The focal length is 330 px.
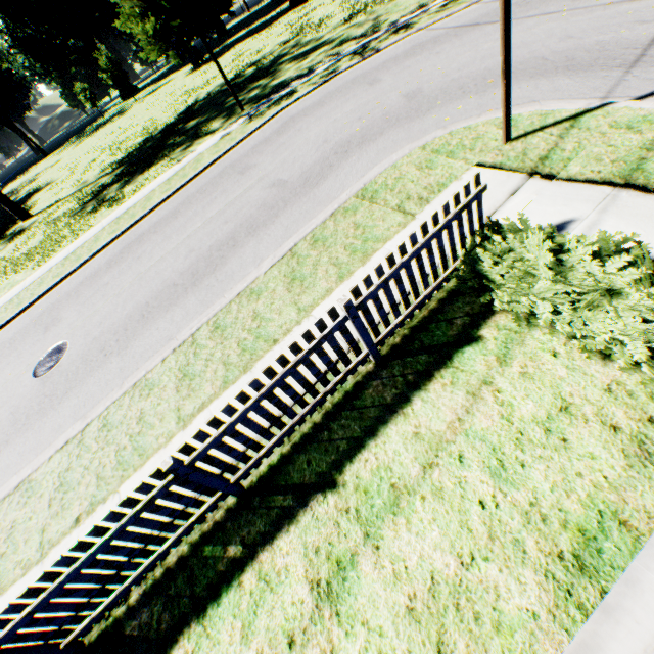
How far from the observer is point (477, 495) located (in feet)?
10.5

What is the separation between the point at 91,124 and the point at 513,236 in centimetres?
7957

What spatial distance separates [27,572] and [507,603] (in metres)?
6.35

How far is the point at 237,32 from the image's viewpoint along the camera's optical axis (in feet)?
157

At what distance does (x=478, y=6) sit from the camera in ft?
38.1

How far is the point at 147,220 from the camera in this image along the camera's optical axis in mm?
12641

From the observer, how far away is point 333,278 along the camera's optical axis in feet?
19.2

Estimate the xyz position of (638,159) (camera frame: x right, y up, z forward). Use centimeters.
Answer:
(445, 239, 468)

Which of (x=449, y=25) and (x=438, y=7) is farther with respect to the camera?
(x=438, y=7)

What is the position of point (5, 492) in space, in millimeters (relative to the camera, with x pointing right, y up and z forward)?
(-5974, -3068, 6078)

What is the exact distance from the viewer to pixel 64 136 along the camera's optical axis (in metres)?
70.9

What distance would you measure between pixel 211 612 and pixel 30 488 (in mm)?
4653

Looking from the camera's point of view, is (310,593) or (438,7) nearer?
(310,593)

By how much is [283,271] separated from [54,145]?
88145mm

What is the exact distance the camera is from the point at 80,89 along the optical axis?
51.3 meters

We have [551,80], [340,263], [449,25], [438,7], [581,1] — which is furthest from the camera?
[438,7]

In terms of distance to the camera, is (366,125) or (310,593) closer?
(310,593)

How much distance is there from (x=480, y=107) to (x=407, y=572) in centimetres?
893

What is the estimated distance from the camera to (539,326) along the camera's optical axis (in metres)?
3.82

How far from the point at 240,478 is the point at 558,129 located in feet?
25.1

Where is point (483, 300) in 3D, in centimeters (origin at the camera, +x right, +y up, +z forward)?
(201, 33, 420)

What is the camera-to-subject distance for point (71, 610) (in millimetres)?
3568

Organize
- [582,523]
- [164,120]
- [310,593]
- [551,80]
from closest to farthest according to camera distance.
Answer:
[582,523]
[310,593]
[551,80]
[164,120]
